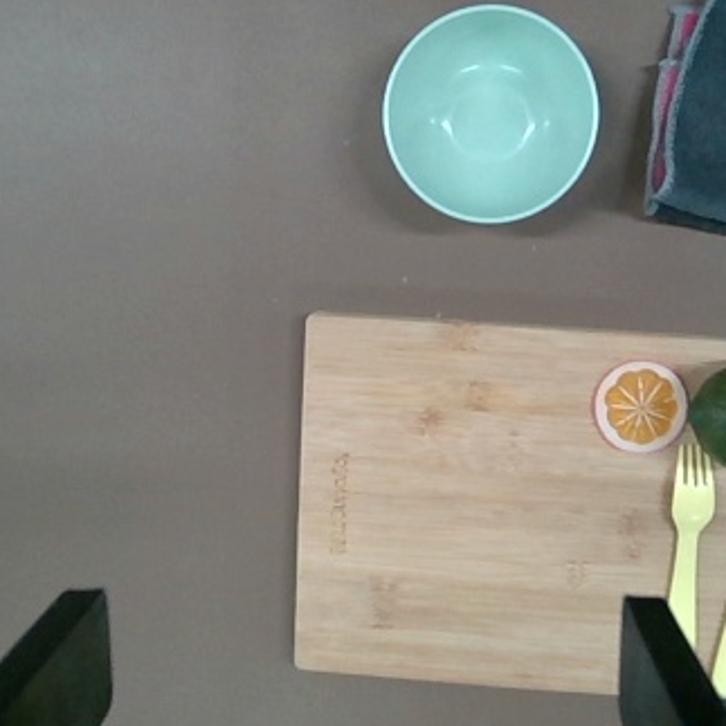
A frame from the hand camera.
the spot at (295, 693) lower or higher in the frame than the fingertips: lower
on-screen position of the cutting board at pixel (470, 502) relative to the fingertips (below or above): above
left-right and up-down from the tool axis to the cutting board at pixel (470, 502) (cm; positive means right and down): 4.0, 11.2
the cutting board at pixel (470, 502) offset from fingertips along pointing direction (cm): 37.6
